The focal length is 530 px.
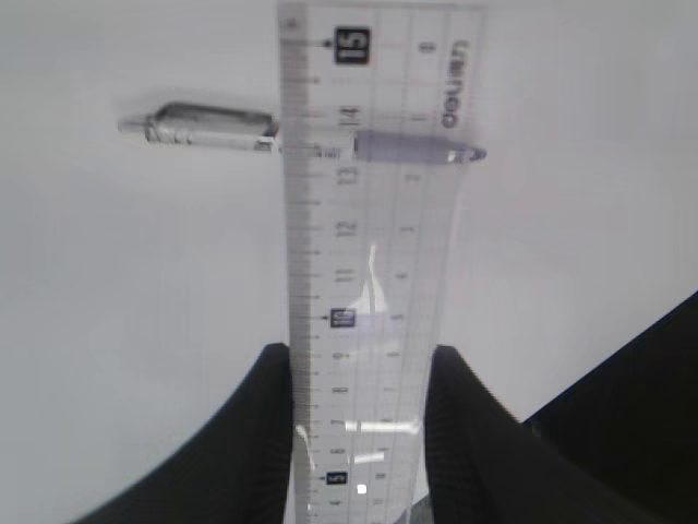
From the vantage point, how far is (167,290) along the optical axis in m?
0.253

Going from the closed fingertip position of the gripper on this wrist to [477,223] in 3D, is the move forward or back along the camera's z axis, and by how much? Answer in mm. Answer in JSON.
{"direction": "forward", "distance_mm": 126}

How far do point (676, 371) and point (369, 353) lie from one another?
236 millimetres

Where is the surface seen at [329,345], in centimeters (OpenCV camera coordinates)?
(-0.4, 2.1, 10.8)

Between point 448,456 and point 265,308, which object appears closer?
point 448,456

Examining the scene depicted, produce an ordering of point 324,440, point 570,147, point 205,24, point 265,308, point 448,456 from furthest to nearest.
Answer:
1. point 265,308
2. point 570,147
3. point 205,24
4. point 324,440
5. point 448,456

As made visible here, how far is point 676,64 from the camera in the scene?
0.225 meters

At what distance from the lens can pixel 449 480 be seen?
0.270 feet

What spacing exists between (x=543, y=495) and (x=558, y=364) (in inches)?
8.89

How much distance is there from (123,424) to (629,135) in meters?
0.279

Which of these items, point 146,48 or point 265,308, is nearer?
point 146,48

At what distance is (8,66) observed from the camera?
21.6 cm

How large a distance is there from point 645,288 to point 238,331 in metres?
0.198

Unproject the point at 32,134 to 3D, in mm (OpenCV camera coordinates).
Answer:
(-133, -45, 226)

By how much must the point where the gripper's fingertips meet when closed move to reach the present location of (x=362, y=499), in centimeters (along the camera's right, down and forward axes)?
(0.1, 3.1, 1.3)

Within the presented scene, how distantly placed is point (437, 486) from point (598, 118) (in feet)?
0.628

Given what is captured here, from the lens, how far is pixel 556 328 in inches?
10.51

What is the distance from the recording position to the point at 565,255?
25.4 centimetres

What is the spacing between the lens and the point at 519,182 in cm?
24.0

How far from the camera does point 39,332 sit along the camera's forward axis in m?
0.258

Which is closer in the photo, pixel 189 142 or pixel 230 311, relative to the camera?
pixel 189 142

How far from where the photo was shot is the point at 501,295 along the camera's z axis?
0.852 ft

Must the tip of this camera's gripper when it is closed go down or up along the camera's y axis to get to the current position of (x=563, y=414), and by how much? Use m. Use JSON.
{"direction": "down", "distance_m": 0.058}

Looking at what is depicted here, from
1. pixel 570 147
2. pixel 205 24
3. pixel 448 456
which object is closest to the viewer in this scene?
pixel 448 456

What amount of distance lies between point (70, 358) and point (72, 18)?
0.156 meters

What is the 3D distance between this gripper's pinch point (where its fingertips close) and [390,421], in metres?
0.011

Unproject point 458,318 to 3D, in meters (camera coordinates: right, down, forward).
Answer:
(0.053, 0.037, 0.263)
